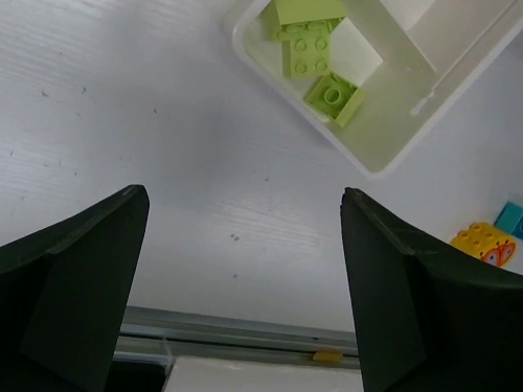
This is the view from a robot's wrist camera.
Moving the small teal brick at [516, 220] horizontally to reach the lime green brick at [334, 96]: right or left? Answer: left
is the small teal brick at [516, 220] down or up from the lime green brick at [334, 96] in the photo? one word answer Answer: down
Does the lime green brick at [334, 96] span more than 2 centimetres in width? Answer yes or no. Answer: yes
